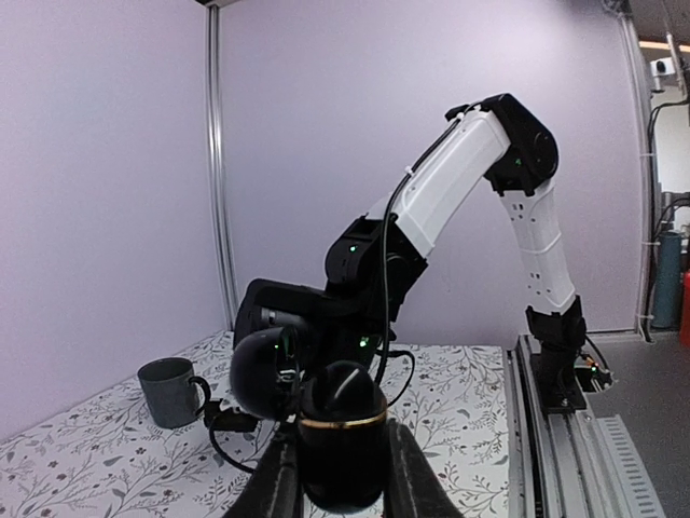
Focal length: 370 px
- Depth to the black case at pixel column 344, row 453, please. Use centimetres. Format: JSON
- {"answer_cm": 7.3}
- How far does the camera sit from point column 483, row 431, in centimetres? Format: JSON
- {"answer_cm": 43.0}
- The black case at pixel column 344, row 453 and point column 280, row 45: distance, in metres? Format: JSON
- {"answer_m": 0.952}
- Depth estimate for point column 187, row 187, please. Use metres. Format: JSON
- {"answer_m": 0.852}
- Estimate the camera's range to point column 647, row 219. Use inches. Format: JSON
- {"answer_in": 22.7}
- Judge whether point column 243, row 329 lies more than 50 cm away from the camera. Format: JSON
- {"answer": false}
